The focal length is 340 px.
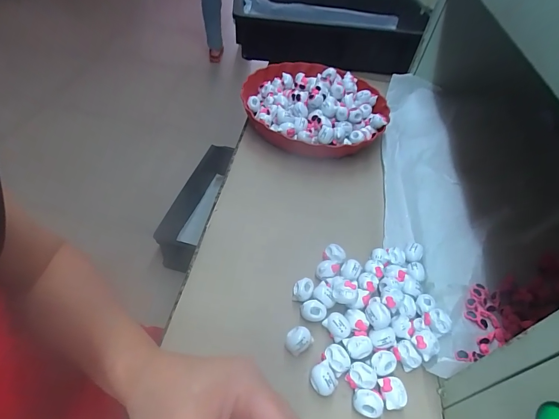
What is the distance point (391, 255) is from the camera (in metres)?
0.396

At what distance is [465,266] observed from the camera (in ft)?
1.283

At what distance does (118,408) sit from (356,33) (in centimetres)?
67.7

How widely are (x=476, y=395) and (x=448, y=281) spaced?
13.3cm

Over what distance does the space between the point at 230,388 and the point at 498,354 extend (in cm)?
19.9

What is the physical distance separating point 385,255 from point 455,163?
0.214 m

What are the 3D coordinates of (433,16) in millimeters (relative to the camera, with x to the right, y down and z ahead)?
(264, -332, 582)

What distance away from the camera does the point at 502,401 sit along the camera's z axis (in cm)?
24.4

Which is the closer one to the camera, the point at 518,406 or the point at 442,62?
the point at 518,406

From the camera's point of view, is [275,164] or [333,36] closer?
[275,164]

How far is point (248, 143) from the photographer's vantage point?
544mm

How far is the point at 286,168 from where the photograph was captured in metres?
0.518

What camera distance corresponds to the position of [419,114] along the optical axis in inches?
23.92

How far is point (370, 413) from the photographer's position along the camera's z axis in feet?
0.956

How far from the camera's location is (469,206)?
1.504 feet

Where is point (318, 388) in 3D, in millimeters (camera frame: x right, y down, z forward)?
(35, 160, 302)

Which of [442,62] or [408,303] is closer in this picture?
[408,303]

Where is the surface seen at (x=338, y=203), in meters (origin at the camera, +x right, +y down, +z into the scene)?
(0.084, -0.008, 0.480)

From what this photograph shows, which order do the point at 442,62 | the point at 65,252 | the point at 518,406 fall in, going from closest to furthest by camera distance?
the point at 518,406 < the point at 65,252 < the point at 442,62

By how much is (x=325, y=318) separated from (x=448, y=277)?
15.3 cm

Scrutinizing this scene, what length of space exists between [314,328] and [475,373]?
0.472 ft

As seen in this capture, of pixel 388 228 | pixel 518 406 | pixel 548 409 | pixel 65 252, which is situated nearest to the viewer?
pixel 548 409

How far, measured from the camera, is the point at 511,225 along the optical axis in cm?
43.8
